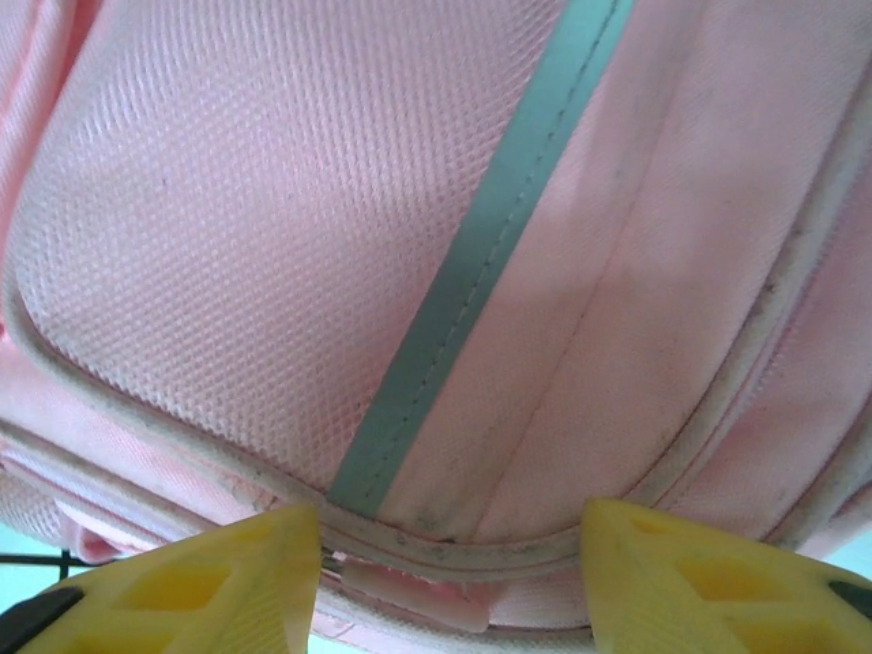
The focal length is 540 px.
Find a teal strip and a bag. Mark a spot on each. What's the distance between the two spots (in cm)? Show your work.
Teal strip: at (589, 27), depth ≈ 8.9 cm
Bag: at (446, 271), depth ≈ 9.9 cm
Offset across the image ≈ 4.6 cm
Depth offset = 9.9 − 8.9 = 1.0 cm
Straight-line distance = √(offset across the image² + depth offset²) = √(4.6² + 1.0²) = 4.7 cm
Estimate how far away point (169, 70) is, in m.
0.102
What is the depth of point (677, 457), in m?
0.102
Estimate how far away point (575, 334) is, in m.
0.107
